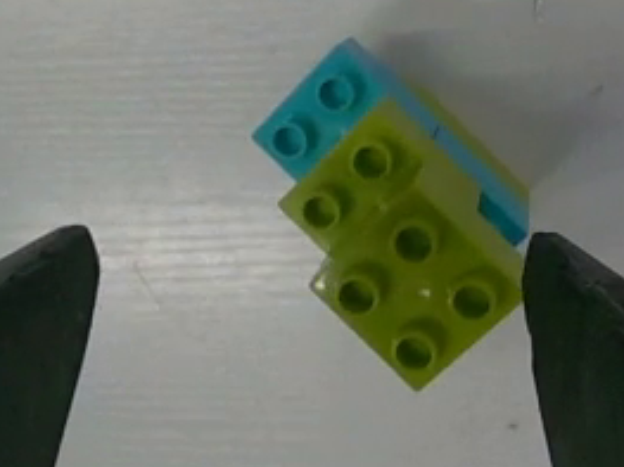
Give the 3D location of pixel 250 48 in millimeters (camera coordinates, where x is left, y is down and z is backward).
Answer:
(17, -52, -255)

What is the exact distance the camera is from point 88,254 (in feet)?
0.491

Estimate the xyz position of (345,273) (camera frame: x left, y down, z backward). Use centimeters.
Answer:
(-0.7, 0.8, -18.5)

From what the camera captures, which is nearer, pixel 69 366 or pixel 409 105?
pixel 69 366

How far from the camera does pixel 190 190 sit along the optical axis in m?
0.273

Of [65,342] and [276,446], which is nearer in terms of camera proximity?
[65,342]

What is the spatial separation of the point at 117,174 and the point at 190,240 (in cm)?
2.9

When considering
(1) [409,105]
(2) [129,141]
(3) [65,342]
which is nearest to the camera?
(3) [65,342]

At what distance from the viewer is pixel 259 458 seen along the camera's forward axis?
29.7 cm

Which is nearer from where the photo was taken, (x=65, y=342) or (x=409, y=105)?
(x=65, y=342)

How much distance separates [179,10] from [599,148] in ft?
0.396

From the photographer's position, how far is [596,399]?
0.108m

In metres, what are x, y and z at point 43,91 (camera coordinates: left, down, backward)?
(0.079, -0.042, -0.273)

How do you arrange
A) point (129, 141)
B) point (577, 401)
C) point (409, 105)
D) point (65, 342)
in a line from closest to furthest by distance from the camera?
point (577, 401)
point (65, 342)
point (409, 105)
point (129, 141)

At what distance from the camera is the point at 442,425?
0.280 m

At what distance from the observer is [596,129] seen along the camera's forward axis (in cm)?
24.3

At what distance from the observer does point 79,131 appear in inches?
10.81

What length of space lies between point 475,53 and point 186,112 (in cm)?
8.4

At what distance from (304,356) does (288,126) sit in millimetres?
90

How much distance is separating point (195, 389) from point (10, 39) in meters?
0.119

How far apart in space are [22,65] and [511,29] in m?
0.141

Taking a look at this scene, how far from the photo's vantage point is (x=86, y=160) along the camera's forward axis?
0.277m

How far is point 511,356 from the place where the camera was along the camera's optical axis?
269 mm
